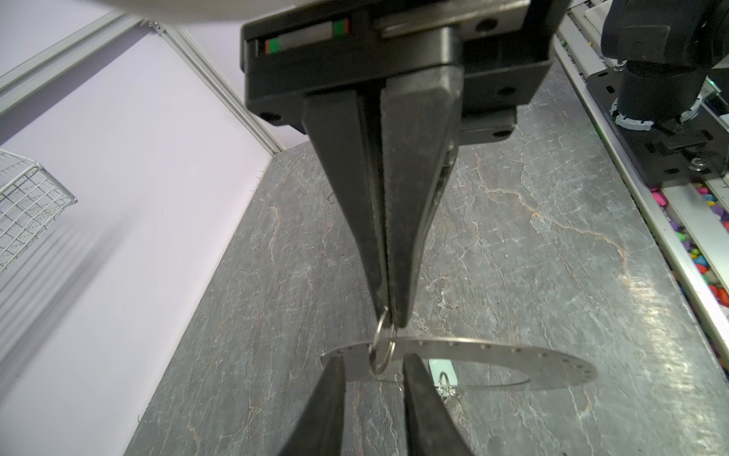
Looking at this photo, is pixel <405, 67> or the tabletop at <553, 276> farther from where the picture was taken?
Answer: The tabletop at <553, 276>, by depth.
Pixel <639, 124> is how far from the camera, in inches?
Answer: Depth: 11.3 inches.
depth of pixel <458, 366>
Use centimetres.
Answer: Somewhere near 25.6 centimetres.
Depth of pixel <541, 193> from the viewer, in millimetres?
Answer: The camera is 312 millimetres from pixel <541, 193>.
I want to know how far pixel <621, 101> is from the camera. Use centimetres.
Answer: It's roughly 29.5 centimetres from the lens.
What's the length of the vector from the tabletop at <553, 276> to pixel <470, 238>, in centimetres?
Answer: It's about 9.3 centimetres.
